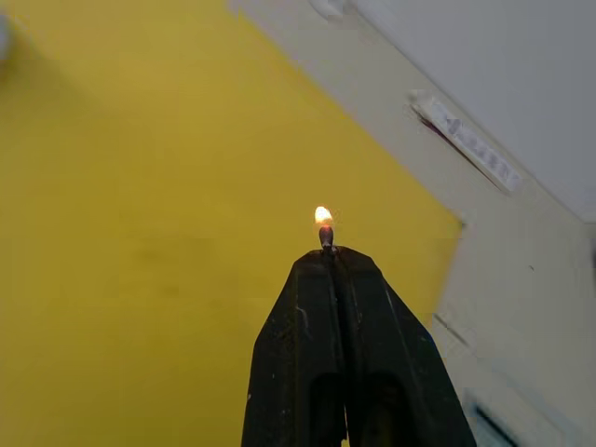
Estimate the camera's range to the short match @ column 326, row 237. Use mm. Somewhere near 105 millimeters.
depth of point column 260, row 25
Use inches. 14.9 inches from the camera.
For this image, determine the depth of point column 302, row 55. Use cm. About 39.1 centimeters from the camera.
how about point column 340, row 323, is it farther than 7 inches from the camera No
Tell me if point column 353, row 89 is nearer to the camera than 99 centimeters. Yes
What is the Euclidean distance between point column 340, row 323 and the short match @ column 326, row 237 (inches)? Looks like 1.5 inches.
